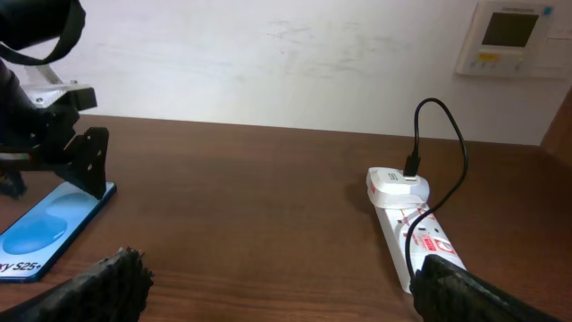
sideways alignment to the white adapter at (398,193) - 0.136 m right
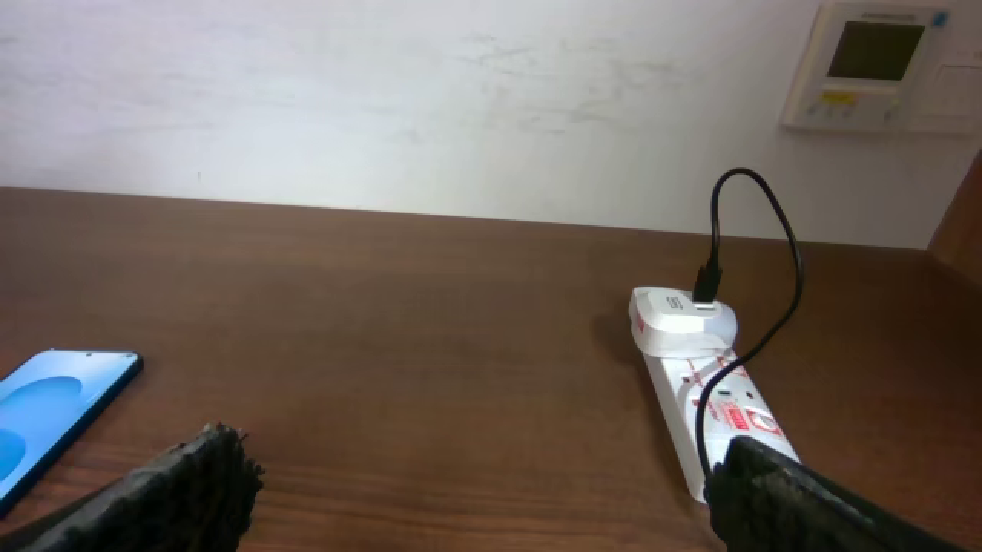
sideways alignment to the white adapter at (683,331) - 0.136 m right
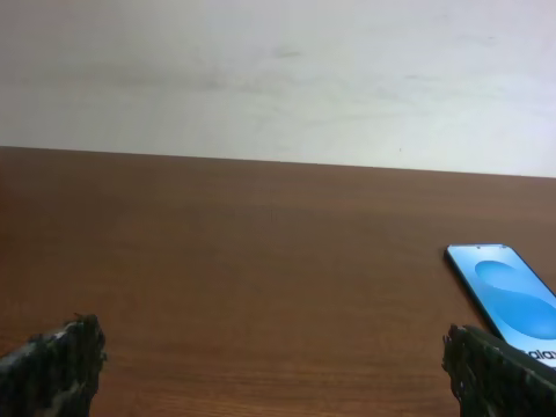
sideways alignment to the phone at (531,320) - 0.217 m right
